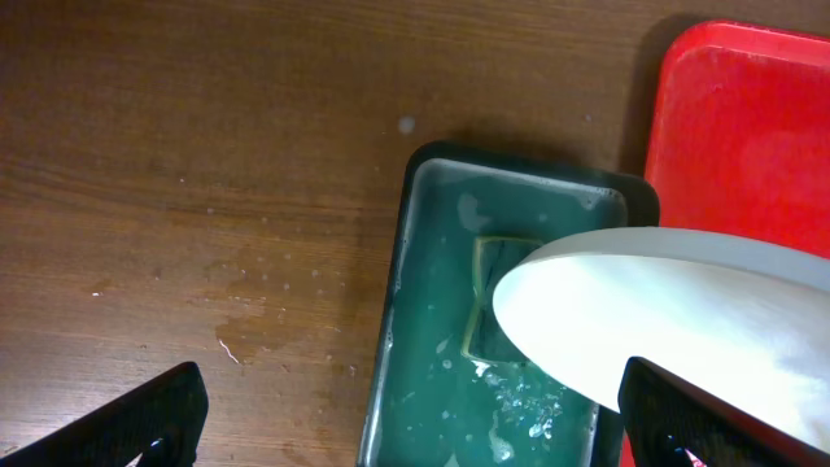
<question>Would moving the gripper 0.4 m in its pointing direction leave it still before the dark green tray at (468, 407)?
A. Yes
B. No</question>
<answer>B</answer>
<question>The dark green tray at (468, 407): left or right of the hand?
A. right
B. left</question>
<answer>A</answer>
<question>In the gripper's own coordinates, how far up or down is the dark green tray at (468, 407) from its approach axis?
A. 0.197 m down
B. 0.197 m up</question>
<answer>A</answer>
